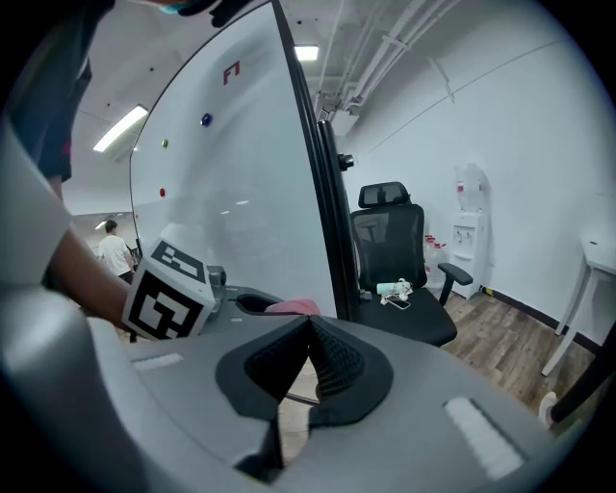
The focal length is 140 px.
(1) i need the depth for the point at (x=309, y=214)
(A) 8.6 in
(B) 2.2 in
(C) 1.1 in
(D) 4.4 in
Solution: A
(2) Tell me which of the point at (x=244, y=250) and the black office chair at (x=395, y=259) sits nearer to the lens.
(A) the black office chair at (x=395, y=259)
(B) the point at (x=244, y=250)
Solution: B
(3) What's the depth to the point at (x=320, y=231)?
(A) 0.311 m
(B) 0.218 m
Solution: B
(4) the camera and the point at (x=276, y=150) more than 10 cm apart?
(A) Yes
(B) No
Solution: A
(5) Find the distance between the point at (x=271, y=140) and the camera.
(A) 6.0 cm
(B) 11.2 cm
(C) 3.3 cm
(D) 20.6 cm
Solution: D
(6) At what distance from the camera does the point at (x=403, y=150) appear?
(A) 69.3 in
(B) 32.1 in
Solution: A
